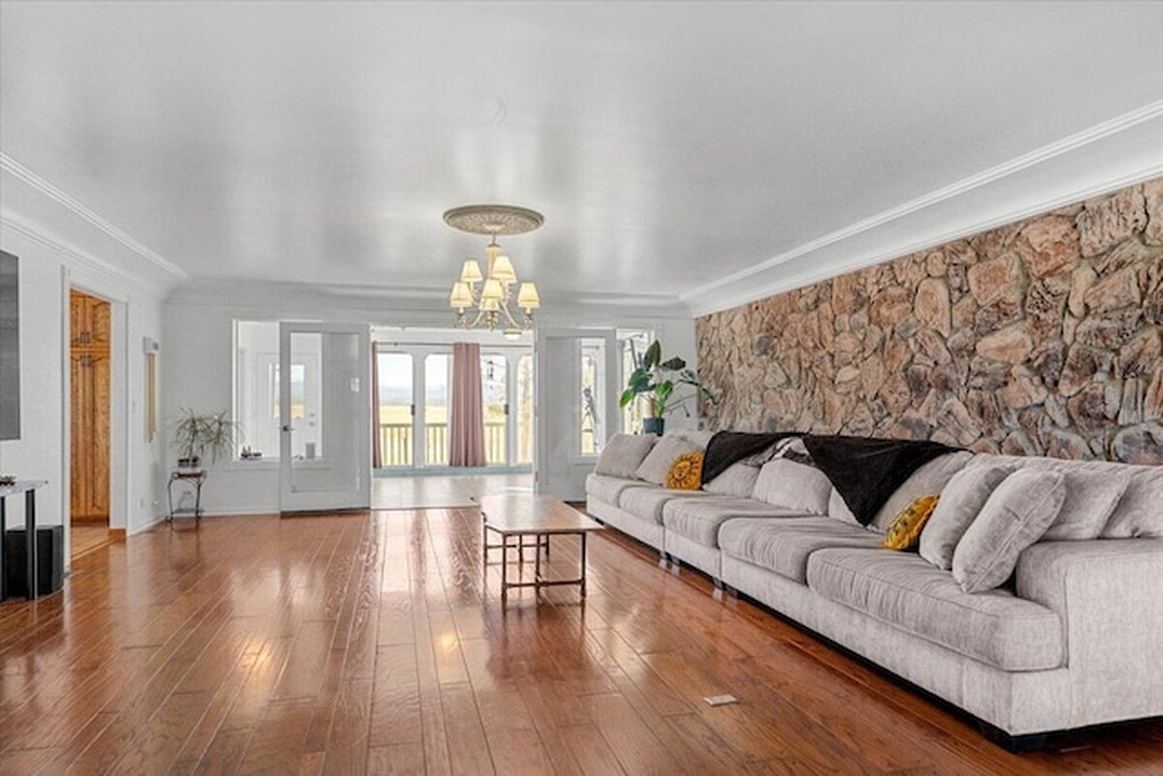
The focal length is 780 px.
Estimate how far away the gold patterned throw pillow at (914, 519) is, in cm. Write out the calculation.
Edge pixels: (923, 496), (896, 551)
Physical span ≈ 29.1 cm
Span in the image = √((923 − 896)² + (551 − 496)²) = 61 px
Distance from the camera = focal length × physical span / span in the image = 780 × 29.1 / 61 = 372.1 cm
